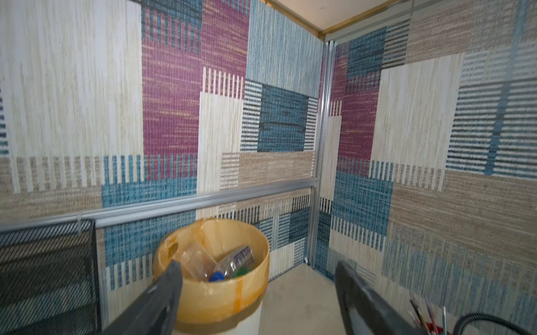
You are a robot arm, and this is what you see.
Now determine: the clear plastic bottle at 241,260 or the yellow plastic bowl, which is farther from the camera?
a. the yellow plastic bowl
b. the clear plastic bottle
b
